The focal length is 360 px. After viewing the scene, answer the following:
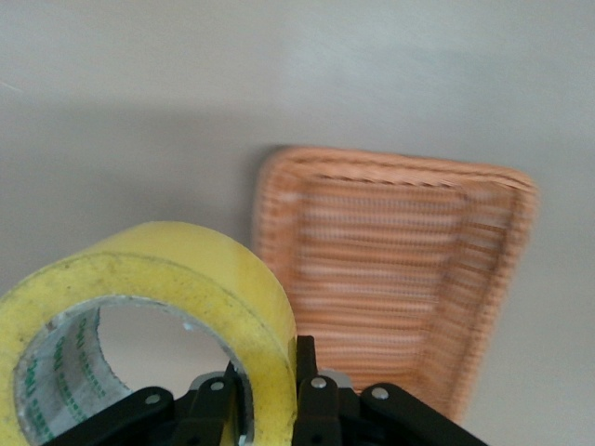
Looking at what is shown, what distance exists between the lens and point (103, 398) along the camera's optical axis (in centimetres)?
16.2

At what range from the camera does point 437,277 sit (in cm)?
40.7

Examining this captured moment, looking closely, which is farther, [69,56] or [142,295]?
[69,56]

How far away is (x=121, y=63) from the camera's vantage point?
1.028ft

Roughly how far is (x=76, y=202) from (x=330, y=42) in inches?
11.32

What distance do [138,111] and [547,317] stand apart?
513 millimetres

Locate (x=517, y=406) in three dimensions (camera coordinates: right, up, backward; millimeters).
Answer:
(297, -249, -486)

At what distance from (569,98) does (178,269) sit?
1.315ft

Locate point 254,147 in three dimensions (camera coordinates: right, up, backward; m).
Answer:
(-0.044, 0.074, -0.345)

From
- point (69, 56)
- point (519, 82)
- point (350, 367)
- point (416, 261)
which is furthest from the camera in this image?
point (350, 367)

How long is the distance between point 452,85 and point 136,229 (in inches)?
12.32

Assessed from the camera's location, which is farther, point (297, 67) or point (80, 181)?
point (80, 181)

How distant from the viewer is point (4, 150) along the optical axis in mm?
334

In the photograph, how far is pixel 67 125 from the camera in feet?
1.079

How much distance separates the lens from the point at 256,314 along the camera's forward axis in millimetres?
121

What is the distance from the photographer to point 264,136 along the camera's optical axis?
0.342 metres

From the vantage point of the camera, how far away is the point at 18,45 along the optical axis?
0.304m

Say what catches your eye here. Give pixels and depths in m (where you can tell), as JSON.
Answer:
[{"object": "woven floor", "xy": [390, 280], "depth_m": 0.406}, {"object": "tape", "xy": [139, 308]}]
